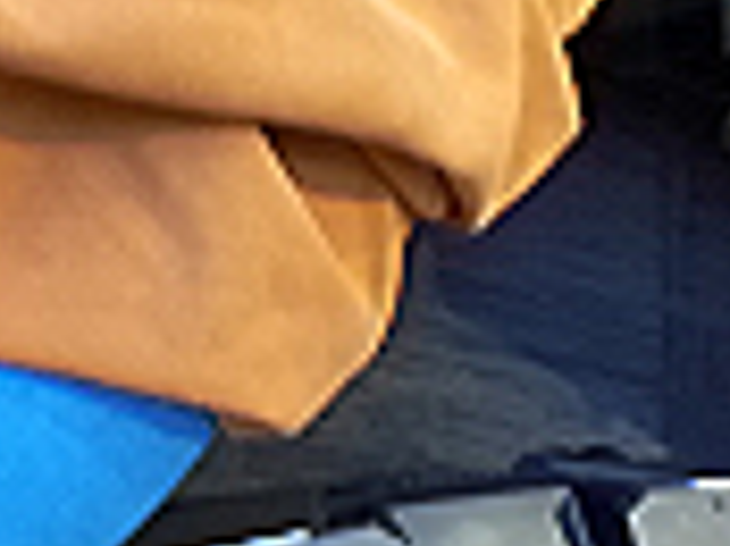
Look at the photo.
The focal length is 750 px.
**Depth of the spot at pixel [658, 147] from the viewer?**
116.7 cm

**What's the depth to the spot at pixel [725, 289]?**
115.3 cm

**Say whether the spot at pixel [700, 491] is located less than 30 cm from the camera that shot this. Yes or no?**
no

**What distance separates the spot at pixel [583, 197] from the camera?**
108.3 cm

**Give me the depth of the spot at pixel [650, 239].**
111.6 cm

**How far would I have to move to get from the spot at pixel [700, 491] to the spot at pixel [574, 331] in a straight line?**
36.8 cm

